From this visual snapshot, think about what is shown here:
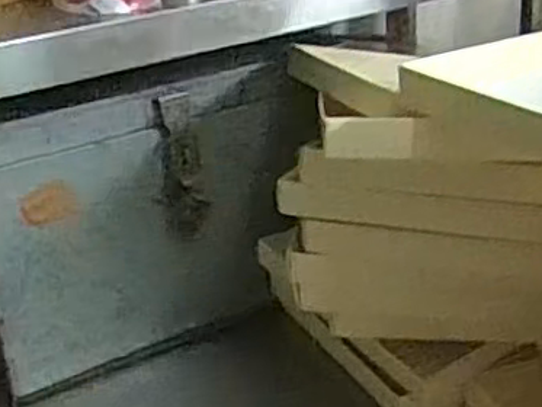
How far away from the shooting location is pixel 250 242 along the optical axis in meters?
0.832

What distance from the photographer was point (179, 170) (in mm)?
761

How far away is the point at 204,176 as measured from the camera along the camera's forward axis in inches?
30.69

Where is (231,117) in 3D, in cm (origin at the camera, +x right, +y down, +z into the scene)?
(-3.3, -7.3, 77.0)

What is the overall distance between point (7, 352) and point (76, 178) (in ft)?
0.510

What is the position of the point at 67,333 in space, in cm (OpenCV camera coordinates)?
(-17.2, 11.0, 77.3)

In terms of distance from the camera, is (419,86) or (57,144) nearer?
(419,86)

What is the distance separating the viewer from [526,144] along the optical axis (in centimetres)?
51.6

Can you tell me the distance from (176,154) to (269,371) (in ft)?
0.786

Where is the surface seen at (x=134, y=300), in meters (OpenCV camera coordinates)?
(-0.120, 0.085, 0.798)

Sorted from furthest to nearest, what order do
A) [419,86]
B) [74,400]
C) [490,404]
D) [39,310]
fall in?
1. [74,400]
2. [39,310]
3. [490,404]
4. [419,86]

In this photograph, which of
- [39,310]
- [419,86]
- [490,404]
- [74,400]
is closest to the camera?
[419,86]

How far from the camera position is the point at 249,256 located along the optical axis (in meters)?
0.836

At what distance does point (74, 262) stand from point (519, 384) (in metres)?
0.362

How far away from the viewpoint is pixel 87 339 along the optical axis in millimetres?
789

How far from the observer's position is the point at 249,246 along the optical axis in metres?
0.833

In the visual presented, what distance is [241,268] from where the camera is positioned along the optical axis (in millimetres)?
841

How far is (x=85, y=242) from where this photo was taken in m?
0.744

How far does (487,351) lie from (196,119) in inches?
11.59

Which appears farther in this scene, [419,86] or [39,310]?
[39,310]

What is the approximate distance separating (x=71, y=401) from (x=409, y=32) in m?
0.564

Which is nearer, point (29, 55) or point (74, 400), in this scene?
point (29, 55)

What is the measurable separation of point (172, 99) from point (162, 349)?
25.4 centimetres
